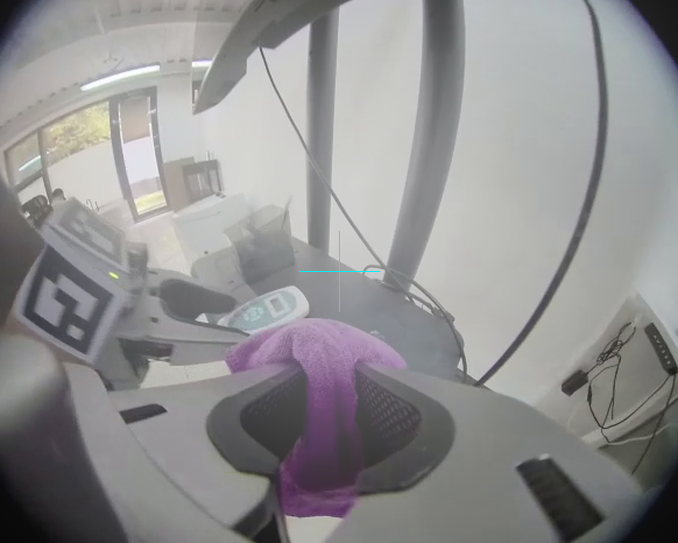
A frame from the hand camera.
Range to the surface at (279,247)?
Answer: around 0.283 m
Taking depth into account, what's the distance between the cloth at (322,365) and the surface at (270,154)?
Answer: around 1.517 m
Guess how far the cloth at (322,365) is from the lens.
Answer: around 0.089 m
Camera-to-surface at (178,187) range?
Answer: around 2.329 m
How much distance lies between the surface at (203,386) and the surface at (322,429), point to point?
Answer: around 0.072 m
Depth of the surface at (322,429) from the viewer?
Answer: around 0.084 m
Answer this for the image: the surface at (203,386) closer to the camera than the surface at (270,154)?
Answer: yes
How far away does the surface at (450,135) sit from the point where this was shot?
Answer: around 0.140 m
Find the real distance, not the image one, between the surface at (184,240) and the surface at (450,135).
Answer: around 1.797 m
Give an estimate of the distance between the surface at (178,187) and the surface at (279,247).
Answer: around 3.782 m
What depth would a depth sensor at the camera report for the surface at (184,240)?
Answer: around 1.205 m
